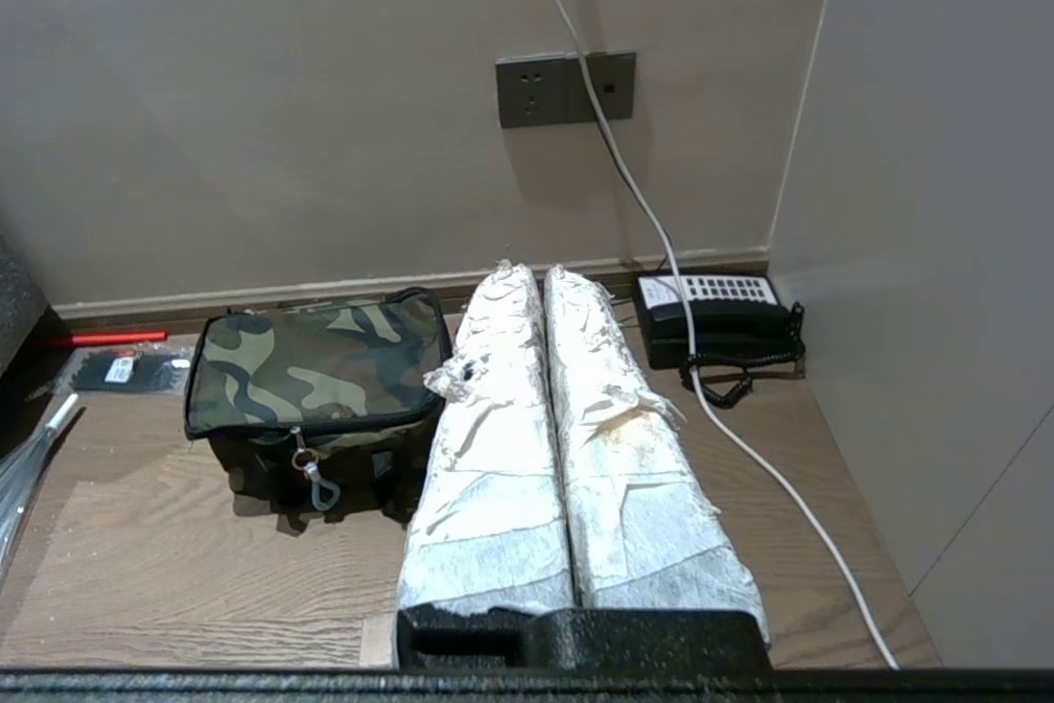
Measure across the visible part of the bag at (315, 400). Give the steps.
Real span ≈ 24.7 cm
Edges: (308, 496), (323, 303)
Span in pixels = √((323 - 308)² + (496 - 303)²) = 194 px
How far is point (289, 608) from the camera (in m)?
0.769
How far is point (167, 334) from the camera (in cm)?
111.7
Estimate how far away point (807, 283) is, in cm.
90.4
